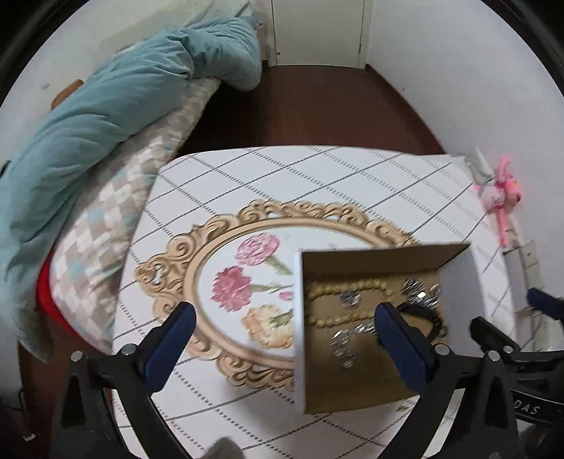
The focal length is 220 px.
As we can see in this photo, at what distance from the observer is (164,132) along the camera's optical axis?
35.9cm

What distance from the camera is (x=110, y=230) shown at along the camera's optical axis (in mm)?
250

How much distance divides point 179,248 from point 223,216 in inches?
2.66

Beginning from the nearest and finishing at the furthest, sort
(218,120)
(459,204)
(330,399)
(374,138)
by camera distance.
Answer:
(330,399) < (459,204) < (374,138) < (218,120)

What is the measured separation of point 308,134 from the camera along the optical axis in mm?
1003

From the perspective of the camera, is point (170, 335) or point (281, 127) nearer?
point (170, 335)

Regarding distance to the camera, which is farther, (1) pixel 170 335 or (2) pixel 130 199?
(2) pixel 130 199

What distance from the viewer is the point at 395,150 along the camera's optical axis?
950 mm

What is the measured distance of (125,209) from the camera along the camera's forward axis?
0.274m

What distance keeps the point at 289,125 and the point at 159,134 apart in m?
0.851

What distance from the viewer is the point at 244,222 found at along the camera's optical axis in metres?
0.255

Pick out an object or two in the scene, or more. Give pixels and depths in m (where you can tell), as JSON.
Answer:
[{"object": "open cardboard box", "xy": [370, 259], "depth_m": 0.174}, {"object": "black band", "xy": [423, 314]}, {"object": "cream beaded necklace", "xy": [347, 285]}, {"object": "teal duvet", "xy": [105, 117]}]

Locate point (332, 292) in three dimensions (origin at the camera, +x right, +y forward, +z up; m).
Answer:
(0.049, 0.209, -0.052)

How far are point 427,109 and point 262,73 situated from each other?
1.357 m

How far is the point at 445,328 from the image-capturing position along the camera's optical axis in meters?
0.179

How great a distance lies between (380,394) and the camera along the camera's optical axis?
12.5 centimetres

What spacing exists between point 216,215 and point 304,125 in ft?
3.239

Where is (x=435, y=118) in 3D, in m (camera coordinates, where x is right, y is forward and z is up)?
(0.838, 0.841, 0.675)
